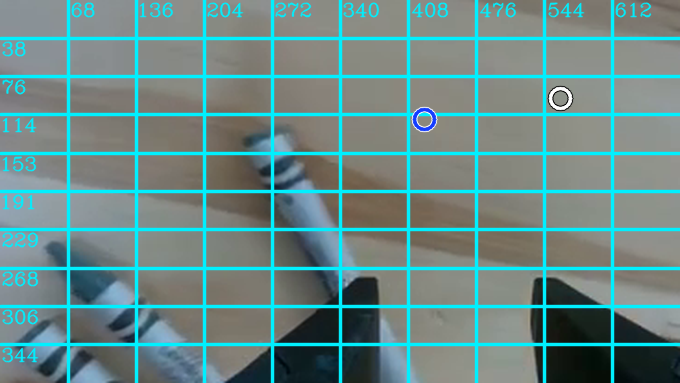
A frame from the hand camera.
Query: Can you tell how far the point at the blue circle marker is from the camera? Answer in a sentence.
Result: Seen from the camera, the point at the blue circle marker lies at a depth of 5.3 in.
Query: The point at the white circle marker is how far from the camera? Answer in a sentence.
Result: The camera sees the point at the white circle marker at a depth of 5.3 in.
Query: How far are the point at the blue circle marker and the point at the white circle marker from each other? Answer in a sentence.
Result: A straight line from the point at the blue circle marker to the point at the white circle marker would be 1.3 in long.
